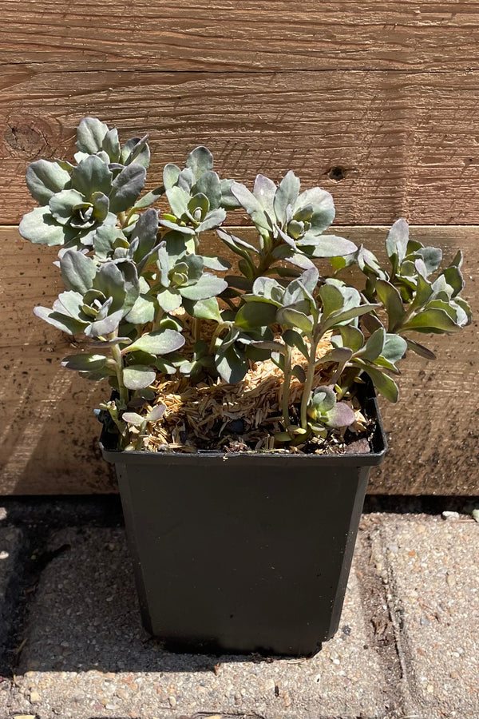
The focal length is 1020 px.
1. Report the depth value at the square nursery pot at [243, 543]. Report lengths in inches. Answer in a sentence.
The image puts the square nursery pot at [243, 543] at a depth of 13.9 inches.
2. Report the depth value at the potted plant at [231, 381]. Report lengths in inches. Answer in a sentence.
The image puts the potted plant at [231, 381] at a depth of 12.9 inches.
3. Report the depth value at the plant stem at [309, 380]. Report lengths in inches. Answer in a sentence.
The image puts the plant stem at [309, 380] at a depth of 12.8 inches.
4. Report the depth value at the silvery green leaf at [157, 342]. Report lengths in inches. Answer in a sentence.
The image puts the silvery green leaf at [157, 342] at a depth of 12.7 inches.
5. Report the depth value at the spot at pixel [457, 211]. Report lengths in inches. Answer in a sentence.
The image puts the spot at pixel [457, 211] at a depth of 14.9 inches.
6. Report the depth value at the spot at pixel [52, 462]. Report lengths in inches. Answer in a sentence.
The image puts the spot at pixel [52, 462] at a depth of 17.3 inches.
